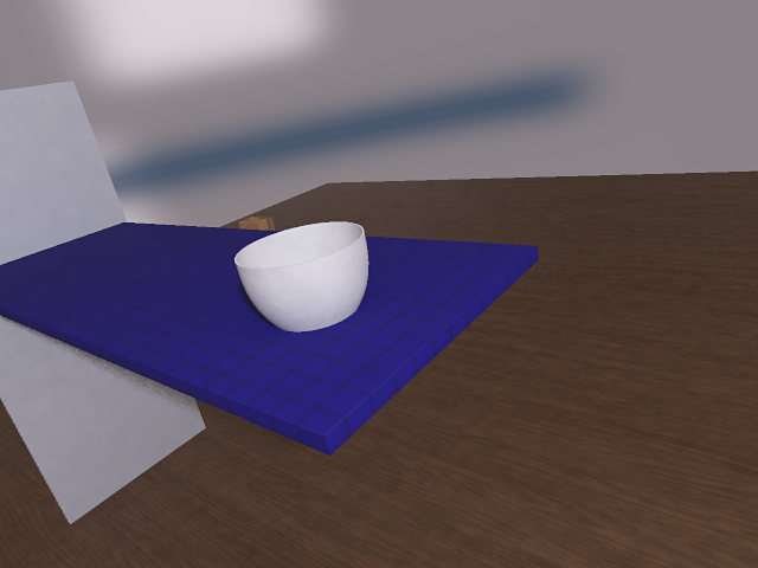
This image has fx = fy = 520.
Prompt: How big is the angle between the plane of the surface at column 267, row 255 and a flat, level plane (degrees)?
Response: 87

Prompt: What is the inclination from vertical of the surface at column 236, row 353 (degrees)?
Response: 90

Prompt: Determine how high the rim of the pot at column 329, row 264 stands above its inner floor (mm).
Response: 110

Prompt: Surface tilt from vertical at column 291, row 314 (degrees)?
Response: 19

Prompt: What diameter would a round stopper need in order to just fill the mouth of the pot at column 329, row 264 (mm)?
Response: 199

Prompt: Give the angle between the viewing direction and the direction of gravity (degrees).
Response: 68

